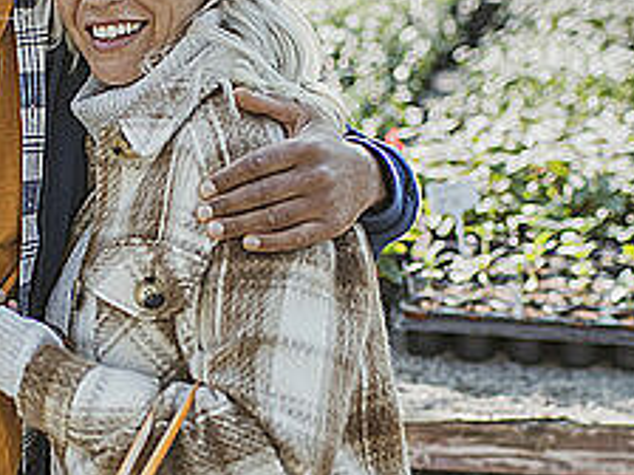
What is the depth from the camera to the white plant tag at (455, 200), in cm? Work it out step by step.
Edges: (425, 197), (480, 197)
Physical size across the line of sight ~ 9.5 cm
Size in the image = 480 - 425 = 55 px
Focal length ~ 1500 px
Depth = focal length * physical size / size in the image = 1500 * 9.5 / 55 = 259.1 cm
